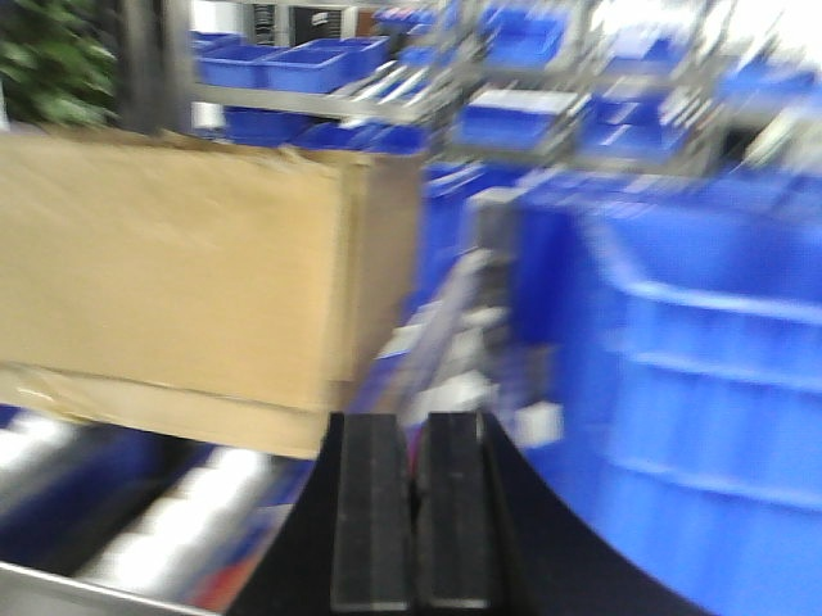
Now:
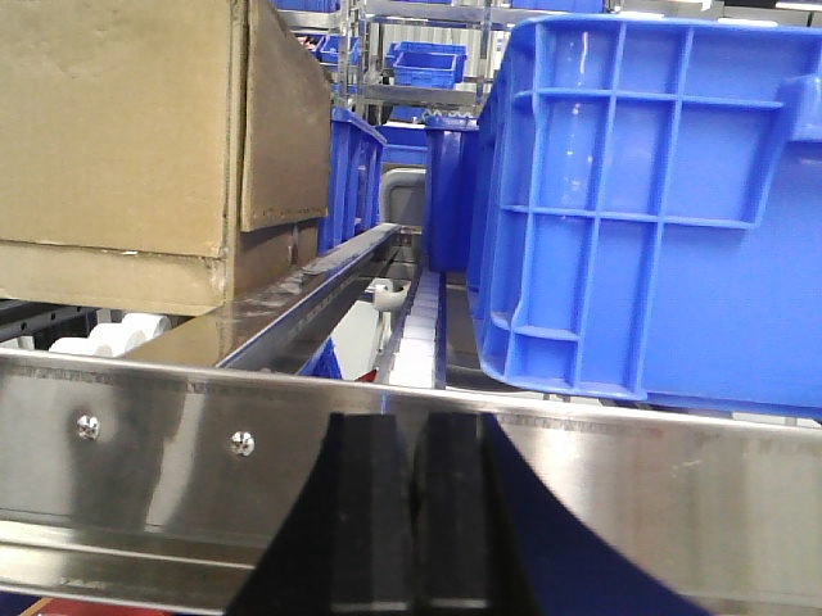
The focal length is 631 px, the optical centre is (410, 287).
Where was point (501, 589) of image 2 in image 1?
on the gripper
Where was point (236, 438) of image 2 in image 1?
out of view
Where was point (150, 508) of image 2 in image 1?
out of view
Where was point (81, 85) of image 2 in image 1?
[196, 249]
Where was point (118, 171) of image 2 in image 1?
[227, 327]
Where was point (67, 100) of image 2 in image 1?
[183, 262]
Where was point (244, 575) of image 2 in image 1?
out of view
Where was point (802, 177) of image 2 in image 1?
out of view
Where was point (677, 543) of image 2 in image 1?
out of view
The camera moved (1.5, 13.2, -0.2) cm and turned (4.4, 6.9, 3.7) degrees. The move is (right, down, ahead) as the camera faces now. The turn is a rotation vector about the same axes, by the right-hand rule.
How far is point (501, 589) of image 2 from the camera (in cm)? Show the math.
In image 1: it moves with the camera, so can't triangulate
Depth ≈ 7.4 cm
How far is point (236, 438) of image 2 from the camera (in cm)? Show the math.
In image 1: out of view, so can't triangulate
Depth ≈ 23.2 cm
